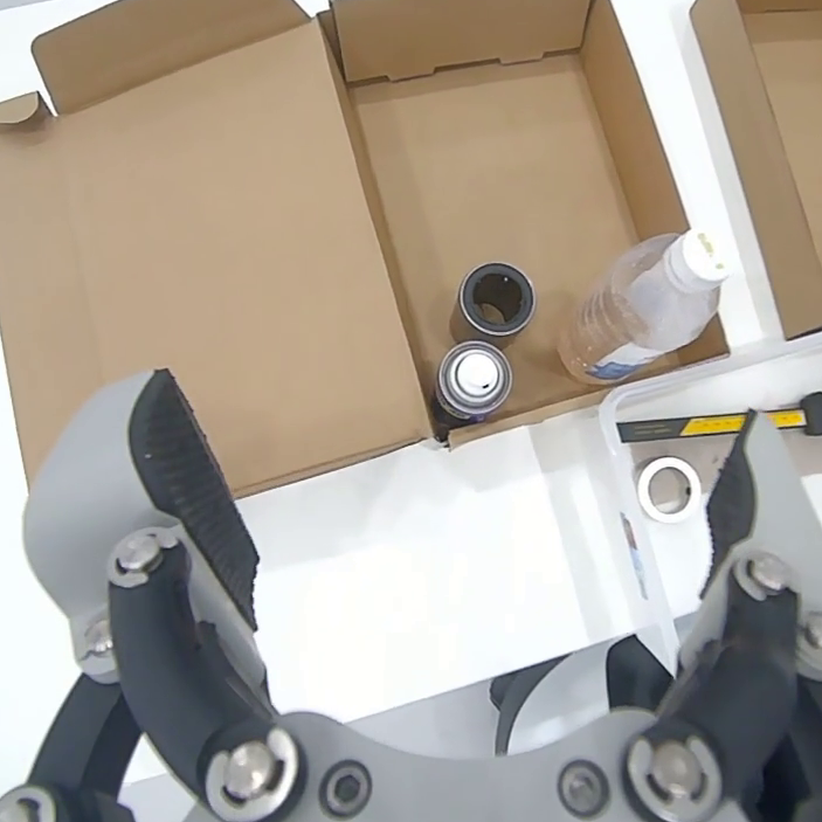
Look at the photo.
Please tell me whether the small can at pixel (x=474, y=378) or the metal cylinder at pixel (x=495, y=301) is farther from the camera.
The metal cylinder, it's more distant.
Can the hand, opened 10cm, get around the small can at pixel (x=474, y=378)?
yes
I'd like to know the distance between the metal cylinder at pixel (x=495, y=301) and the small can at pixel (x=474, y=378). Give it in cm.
Estimated: 9.9cm.
